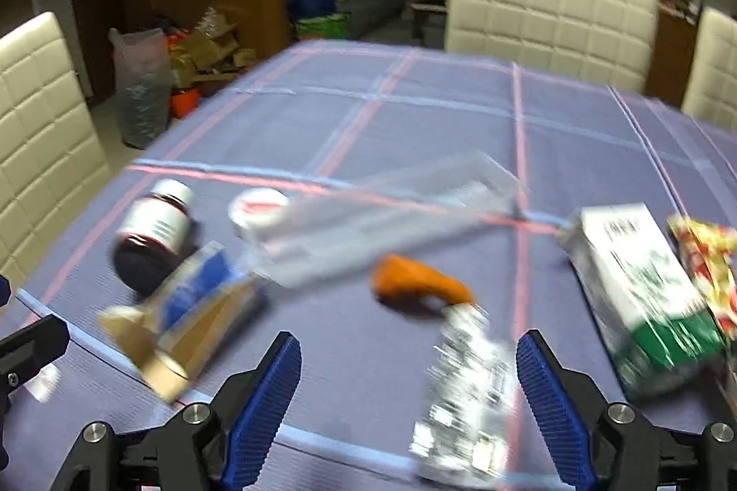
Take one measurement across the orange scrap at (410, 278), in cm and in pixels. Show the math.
Physical span ≈ 4.3 cm
Opposite edges: (371, 277), (458, 281)
Span in pixels = sqrt((458 - 371)^2 + (281 - 277)^2) = 87 px
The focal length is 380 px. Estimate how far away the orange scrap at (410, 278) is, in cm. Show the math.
Distance from the camera = focal length * physical span / span in pixels = 380 * 4.3 / 87 = 18.8 cm
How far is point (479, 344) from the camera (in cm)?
14.8
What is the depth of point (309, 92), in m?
0.383
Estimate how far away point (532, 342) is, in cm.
10.5
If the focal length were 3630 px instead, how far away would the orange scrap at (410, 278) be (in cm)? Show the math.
Distance from the camera = focal length * physical span / span in pixels = 3630 * 4.3 / 87 = 179.4 cm
